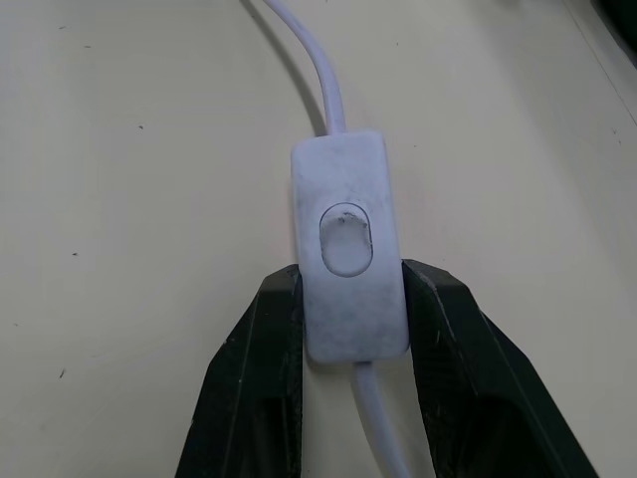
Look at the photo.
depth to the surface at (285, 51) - 134 millimetres
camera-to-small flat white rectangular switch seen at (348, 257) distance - 89 millimetres
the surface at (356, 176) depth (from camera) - 91 millimetres
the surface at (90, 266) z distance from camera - 99 millimetres
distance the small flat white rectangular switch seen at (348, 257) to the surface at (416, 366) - 27 millimetres
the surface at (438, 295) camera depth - 73 millimetres
